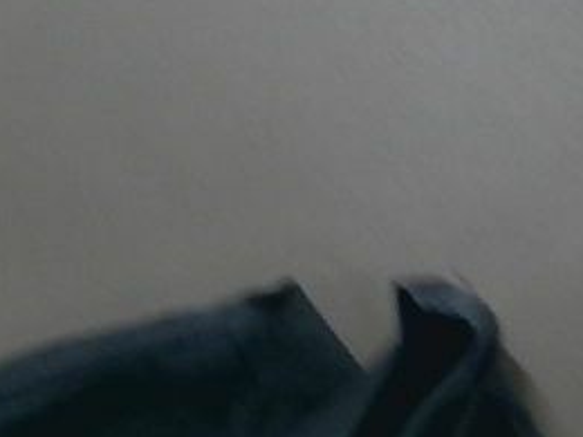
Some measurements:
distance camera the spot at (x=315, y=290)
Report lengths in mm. 269 mm.
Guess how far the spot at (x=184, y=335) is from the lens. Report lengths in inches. 10.3 in.
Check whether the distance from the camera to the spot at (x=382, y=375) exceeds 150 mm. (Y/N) Y.
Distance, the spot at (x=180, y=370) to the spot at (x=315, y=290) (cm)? 3.9 cm.
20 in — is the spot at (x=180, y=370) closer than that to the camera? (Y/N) Y.
